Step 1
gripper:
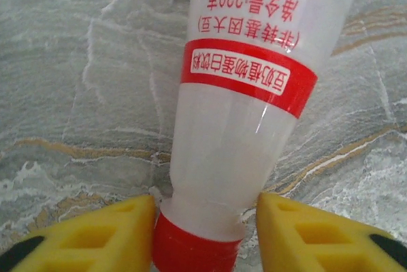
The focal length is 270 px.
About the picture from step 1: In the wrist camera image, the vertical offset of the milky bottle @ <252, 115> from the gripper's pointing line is 0.038 m up.
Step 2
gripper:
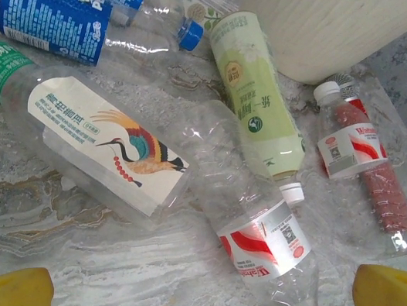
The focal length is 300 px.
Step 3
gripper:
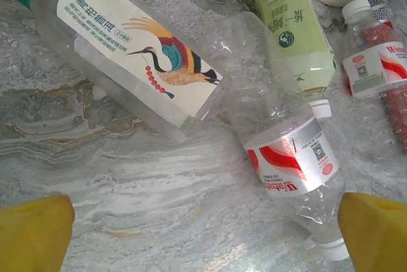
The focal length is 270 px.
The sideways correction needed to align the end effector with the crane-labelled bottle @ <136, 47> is 0.045 m left.
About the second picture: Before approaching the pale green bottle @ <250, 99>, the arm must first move 0.051 m right and 0.002 m up.
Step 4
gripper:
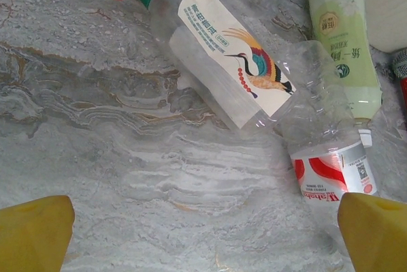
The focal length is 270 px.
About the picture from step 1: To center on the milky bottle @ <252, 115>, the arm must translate right.
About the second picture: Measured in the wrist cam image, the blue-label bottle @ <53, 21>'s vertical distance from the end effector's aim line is 0.074 m up.
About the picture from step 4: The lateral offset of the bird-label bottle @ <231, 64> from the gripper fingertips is 0.021 m right.
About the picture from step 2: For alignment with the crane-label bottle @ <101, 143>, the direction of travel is left.
